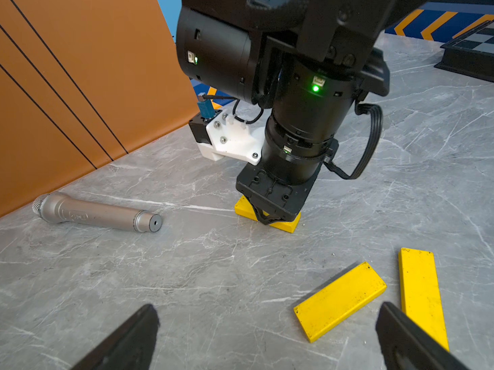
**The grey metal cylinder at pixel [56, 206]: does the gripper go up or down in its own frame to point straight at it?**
down

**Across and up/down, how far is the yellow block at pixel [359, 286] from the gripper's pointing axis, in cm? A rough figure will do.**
9 centimetres to the right; 10 centimetres down

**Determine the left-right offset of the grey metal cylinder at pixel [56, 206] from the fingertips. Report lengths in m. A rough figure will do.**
0.34 metres to the left

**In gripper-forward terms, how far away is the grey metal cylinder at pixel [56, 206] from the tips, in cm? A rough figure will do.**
approx. 25 centimetres

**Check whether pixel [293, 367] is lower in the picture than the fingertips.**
yes

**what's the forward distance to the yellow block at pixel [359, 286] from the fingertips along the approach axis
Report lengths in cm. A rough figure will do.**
approx. 10 centimetres

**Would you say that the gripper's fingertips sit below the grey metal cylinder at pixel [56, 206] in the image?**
yes

